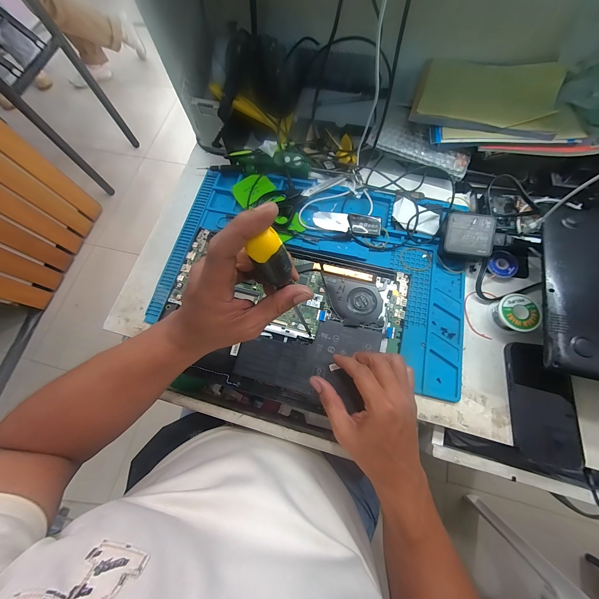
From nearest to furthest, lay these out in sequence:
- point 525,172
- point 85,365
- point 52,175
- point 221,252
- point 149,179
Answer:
point 221,252
point 85,365
point 525,172
point 52,175
point 149,179

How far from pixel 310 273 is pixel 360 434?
23.1 cm

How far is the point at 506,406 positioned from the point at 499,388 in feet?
0.078

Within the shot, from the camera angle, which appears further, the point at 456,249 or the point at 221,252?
the point at 456,249

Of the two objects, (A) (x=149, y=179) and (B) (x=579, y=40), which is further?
(A) (x=149, y=179)

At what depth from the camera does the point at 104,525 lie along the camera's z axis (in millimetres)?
203

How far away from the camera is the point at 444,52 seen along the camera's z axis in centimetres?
44.9

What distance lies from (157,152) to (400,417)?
1.876 metres

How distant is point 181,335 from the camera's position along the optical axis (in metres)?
0.246

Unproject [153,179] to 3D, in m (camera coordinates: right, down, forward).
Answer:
(-0.859, -0.709, 1.492)

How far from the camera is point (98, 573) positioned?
0.565 feet

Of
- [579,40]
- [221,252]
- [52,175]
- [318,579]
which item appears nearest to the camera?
[221,252]

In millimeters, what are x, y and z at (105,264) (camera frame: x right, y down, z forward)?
(-1074, -195, 1398)

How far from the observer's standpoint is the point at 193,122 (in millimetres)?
470

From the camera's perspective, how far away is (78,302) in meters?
1.311

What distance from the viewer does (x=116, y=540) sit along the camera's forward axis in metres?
0.193

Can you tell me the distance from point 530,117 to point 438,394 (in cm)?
44.6

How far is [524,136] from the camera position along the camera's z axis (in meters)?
0.385

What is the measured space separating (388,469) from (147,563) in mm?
219

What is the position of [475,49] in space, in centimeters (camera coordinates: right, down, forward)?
(30.0, -42.6, 43.2)

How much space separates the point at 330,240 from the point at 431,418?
0.982 feet

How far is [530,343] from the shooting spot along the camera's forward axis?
347mm

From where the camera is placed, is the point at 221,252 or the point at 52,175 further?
the point at 52,175
